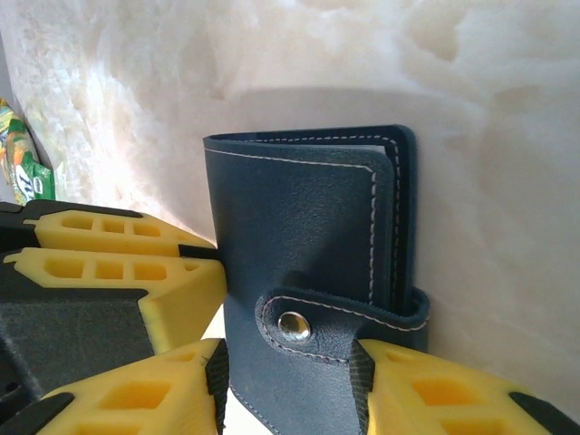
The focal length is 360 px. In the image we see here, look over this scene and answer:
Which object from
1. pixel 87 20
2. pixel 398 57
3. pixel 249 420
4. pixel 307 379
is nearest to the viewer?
pixel 398 57

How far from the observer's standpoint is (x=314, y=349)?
0.100 m

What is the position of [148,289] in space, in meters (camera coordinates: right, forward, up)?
(-0.041, 0.103, -0.020)

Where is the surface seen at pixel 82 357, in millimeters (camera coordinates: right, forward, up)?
(-57, 97, -37)

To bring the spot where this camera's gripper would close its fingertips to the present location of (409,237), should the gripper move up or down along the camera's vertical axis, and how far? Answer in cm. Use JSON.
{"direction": "up", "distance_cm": 3.1}

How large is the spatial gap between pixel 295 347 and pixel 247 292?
1.09 inches

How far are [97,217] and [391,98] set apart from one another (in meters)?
0.112

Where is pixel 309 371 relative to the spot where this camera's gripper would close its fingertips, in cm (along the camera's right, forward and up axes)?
(0.5, 1.5, -1.0)

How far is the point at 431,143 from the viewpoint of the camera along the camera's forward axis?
3.26 inches

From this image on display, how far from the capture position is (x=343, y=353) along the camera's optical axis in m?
0.095

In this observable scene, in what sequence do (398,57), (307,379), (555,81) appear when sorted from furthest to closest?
(307,379), (398,57), (555,81)

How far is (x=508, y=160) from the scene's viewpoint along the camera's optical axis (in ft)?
0.236

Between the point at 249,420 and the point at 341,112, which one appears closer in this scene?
the point at 341,112

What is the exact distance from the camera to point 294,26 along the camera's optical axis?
104mm

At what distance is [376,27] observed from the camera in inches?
3.39

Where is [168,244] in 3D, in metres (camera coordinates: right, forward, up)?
(-0.045, 0.132, -0.008)

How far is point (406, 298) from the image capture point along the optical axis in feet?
0.291

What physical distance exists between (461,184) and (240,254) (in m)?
0.071

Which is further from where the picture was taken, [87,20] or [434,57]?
[87,20]

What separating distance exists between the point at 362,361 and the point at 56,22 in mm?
324

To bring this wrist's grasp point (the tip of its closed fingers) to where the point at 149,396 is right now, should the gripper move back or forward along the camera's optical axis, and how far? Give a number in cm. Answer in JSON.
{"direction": "back", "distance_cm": 2.3}

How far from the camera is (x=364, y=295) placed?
0.291 ft

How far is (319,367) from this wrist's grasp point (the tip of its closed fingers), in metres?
0.015

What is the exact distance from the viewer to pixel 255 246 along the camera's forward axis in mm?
112

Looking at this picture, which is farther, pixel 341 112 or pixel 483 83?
pixel 341 112

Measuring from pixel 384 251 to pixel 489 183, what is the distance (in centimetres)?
2.7

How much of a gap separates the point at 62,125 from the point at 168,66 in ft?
0.713
